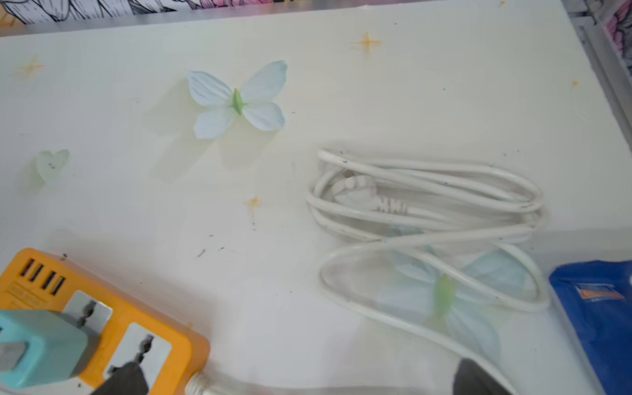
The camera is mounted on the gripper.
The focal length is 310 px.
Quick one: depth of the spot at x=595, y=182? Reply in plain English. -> It's about 26.5 centimetres away.
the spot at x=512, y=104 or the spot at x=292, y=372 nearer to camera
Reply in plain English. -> The spot at x=292, y=372 is the nearer one.
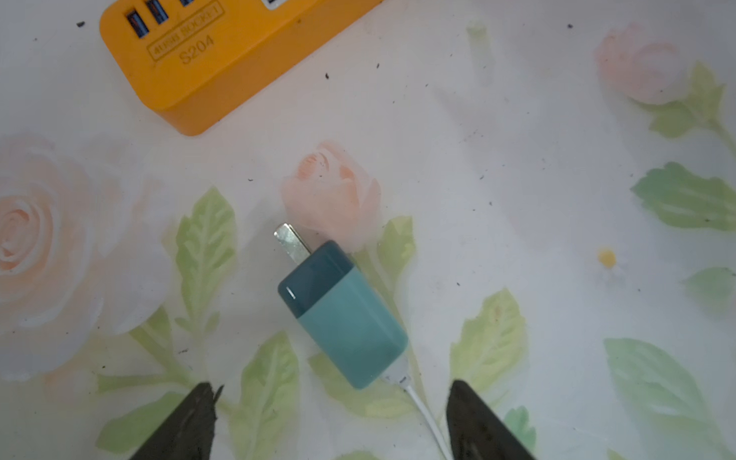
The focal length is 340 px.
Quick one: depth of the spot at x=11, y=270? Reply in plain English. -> It's about 14.5 centimetres away.
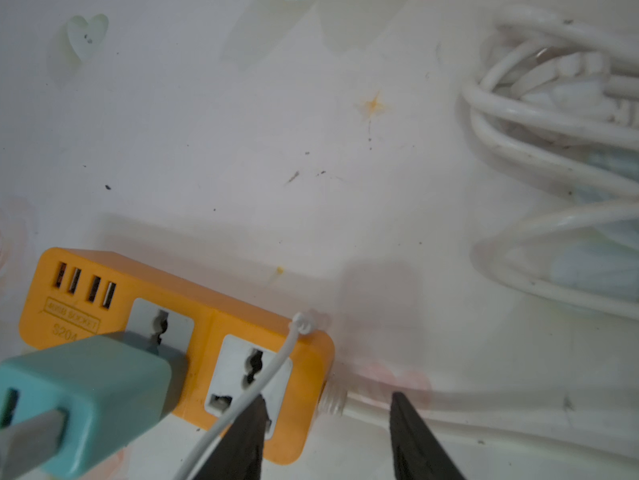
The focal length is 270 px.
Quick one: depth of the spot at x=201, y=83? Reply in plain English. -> It's about 17.9 centimetres away.
